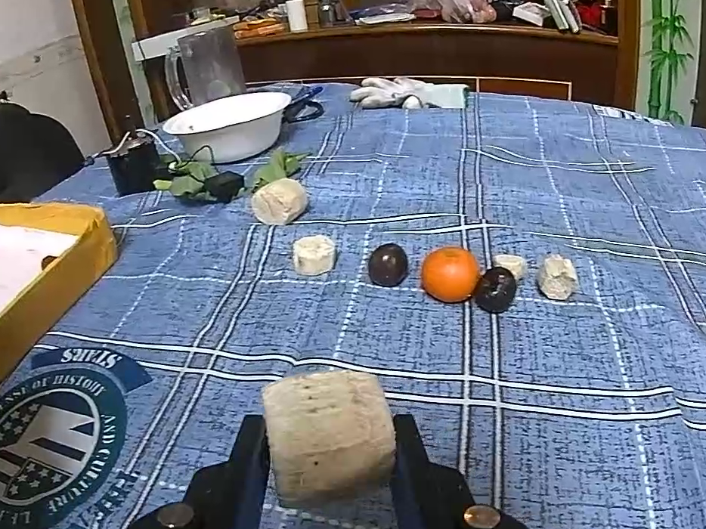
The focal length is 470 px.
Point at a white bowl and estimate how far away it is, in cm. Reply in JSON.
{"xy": [231, 129], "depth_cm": 45.0}
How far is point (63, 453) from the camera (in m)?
0.216
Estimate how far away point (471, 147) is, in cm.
44.3
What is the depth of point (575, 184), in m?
0.372
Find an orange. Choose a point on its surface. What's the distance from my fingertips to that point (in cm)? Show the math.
Where the fingertips would meet: pixel (328, 441), depth ≈ 12.9 cm
Orange: pixel (450, 269), depth ≈ 26.1 cm
Forward = object depth − fingertip depth = 26.1 − 12.9 = 13.2 cm
Right of the fingertips ≈ 7.1 cm
Down from the fingertips ≈ -6.2 cm
Distance = √(forward² + right² + down²) = √(13.2² + 7.1² + (-6.2)²) = 16.2 cm
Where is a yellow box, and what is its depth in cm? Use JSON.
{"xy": [59, 286], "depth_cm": 30.6}
